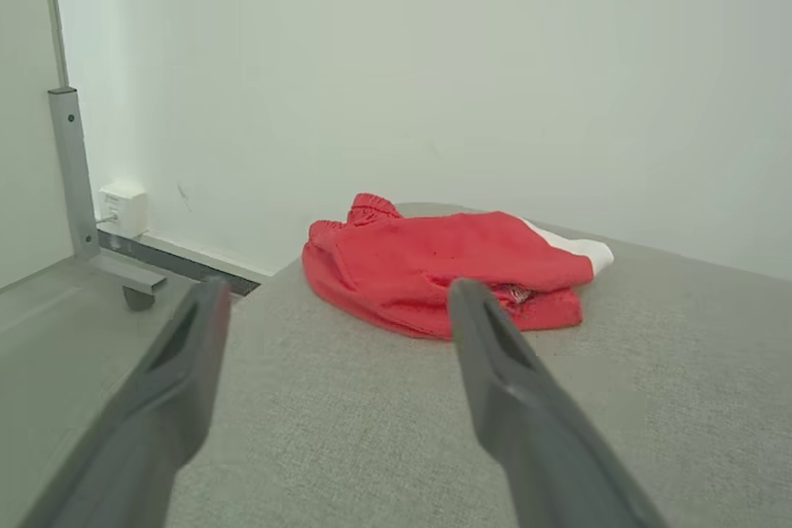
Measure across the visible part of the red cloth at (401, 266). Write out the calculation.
True span ~ 20.9 cm
Edges: (303, 252), (573, 291)
Span in pixels = sqrt((573 - 303)**2 + (291 - 252)**2) = 273 px
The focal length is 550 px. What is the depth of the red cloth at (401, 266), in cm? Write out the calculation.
Depth = focal length * true span / span in pixels = 550 * 20.9 / 273 = 42.1 cm
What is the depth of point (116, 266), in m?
1.019
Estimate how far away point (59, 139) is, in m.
0.923
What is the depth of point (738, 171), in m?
0.618
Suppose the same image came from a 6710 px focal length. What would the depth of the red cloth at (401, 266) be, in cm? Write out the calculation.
Depth = focal length * true span / span in pixels = 6710 * 20.9 / 273 = 513.7 cm
